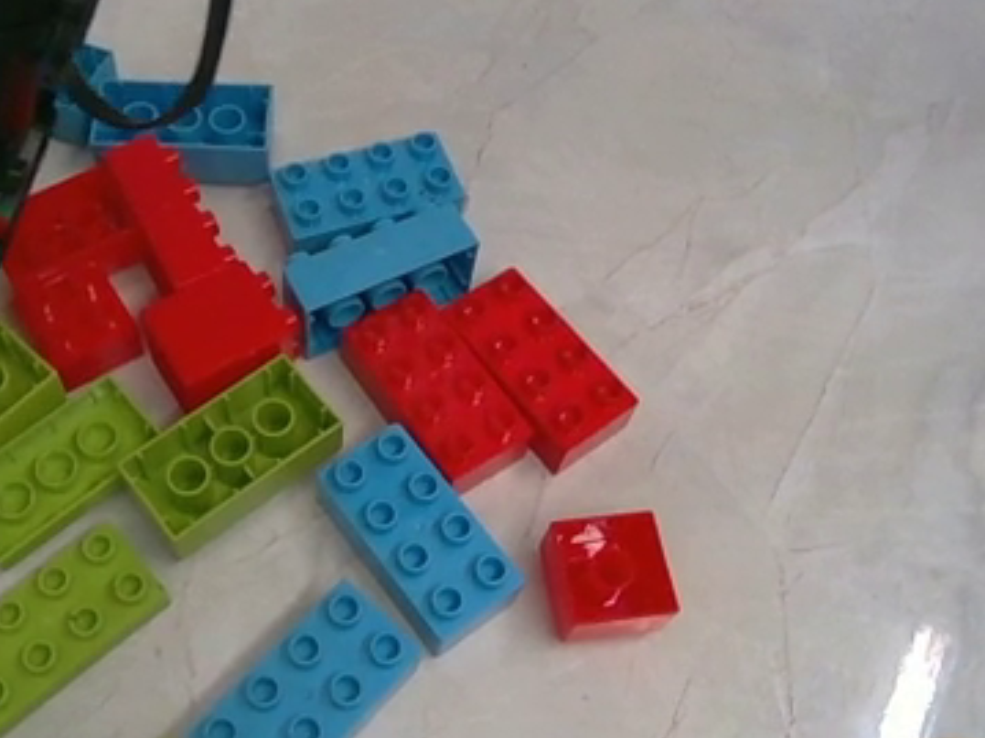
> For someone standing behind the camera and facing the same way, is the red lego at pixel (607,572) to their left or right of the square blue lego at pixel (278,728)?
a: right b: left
a: right
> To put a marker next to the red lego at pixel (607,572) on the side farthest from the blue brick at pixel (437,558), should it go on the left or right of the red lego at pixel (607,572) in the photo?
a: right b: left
a: right
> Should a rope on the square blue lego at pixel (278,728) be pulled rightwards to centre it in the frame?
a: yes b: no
a: yes
